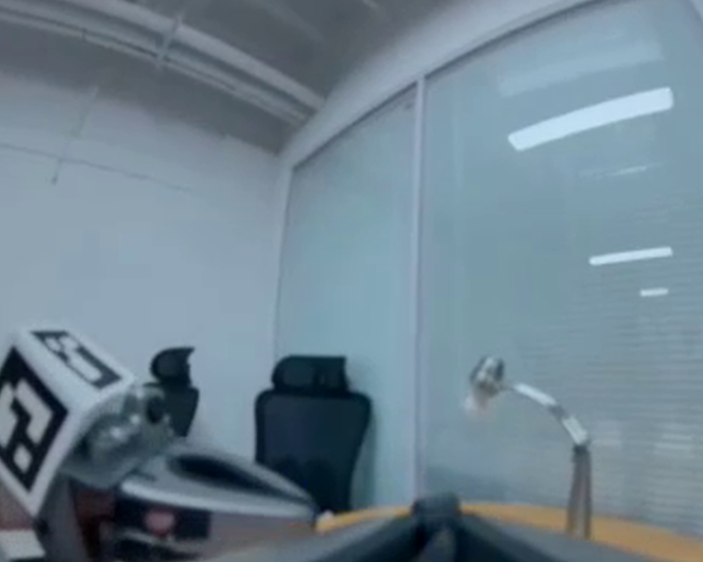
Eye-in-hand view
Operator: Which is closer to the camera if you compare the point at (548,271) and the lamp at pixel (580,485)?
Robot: lamp at pixel (580,485)
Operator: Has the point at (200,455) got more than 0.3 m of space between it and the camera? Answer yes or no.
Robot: No.
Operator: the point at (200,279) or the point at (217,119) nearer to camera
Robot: point at (200,279)
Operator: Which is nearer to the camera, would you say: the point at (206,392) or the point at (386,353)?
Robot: point at (386,353)
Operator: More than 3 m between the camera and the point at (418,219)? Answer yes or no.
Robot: No.
